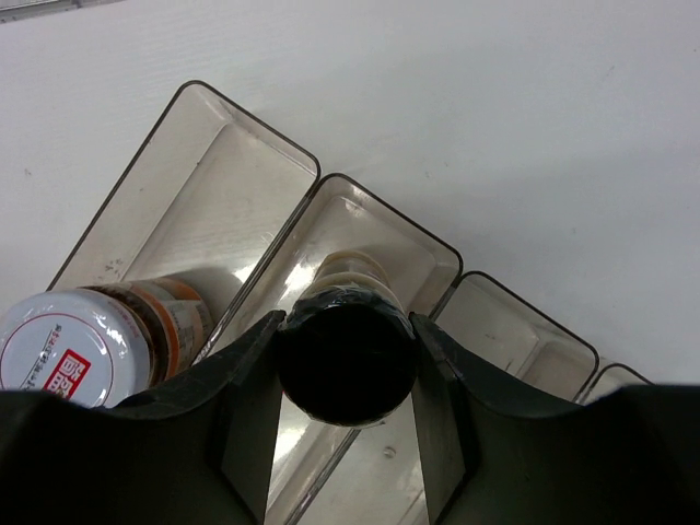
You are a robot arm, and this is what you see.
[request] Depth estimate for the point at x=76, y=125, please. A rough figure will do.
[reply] Looking through the camera, the point at x=76, y=125 is about 26 centimeters away.
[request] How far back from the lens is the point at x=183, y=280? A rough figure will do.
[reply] Along the camera's viewing axis, the point at x=183, y=280 is 26 centimeters out.
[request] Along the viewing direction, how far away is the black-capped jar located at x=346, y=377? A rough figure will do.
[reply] From the viewpoint of this photo, the black-capped jar located at x=346, y=377 is 12 centimeters away.
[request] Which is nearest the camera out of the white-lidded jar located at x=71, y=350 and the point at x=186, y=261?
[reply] Depth-wise, of the white-lidded jar located at x=71, y=350 and the point at x=186, y=261, the nearer is the white-lidded jar located at x=71, y=350.
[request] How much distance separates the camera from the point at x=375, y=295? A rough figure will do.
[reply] The range from the camera to the point at x=375, y=295 is 12 centimeters.
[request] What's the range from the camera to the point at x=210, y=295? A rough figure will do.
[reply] From the viewpoint of this photo, the point at x=210, y=295 is 26 centimeters away.
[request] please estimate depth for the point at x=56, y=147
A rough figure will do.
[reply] The scene depth at the point at x=56, y=147 is 26 centimeters.
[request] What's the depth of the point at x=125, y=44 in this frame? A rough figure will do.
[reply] Seen from the camera, the point at x=125, y=44 lies at a depth of 26 centimeters.
